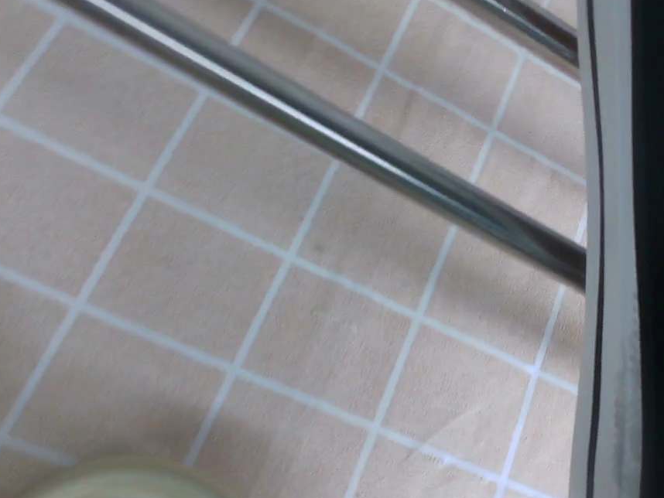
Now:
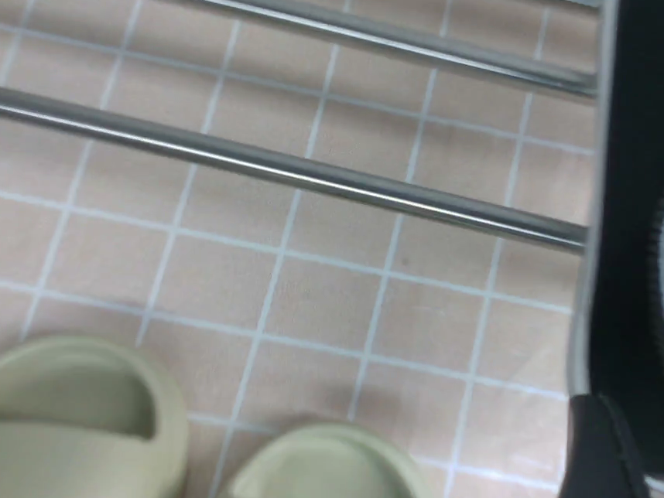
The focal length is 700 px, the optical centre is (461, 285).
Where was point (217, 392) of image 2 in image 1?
out of view
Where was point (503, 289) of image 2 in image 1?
[438, 315]
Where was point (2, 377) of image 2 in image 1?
out of view
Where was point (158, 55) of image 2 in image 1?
out of view
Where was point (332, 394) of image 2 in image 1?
[170, 420]
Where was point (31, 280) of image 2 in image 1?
out of view
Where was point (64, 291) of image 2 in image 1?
out of view
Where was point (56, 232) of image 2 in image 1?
out of view
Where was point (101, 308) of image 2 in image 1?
out of view
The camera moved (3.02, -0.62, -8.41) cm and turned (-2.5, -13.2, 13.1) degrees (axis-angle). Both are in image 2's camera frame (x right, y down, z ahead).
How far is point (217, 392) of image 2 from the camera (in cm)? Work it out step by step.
Same point in image 1: out of view, so can't triangulate
Estimated depth ~ 30.5 cm
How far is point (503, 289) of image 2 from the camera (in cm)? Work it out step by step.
Same point in image 1: (438, 315)
Lens distortion: small
Corrected for the turn = (438, 315) rotated by (2.5, 13.2, -13.1) degrees = (604, 271)
Shift in x = 604 - 503 = 101 px
Pixels from centre = 604 - 461 = 143 px
Depth = (focal length * move right - pixels from centre * move ahead) / shift = (700 * 3.02 - 143 * (-8.41)) / 101 = (2114 - (-1202.63)) / 101 = 3316.63 / 101 = 32.8 cm
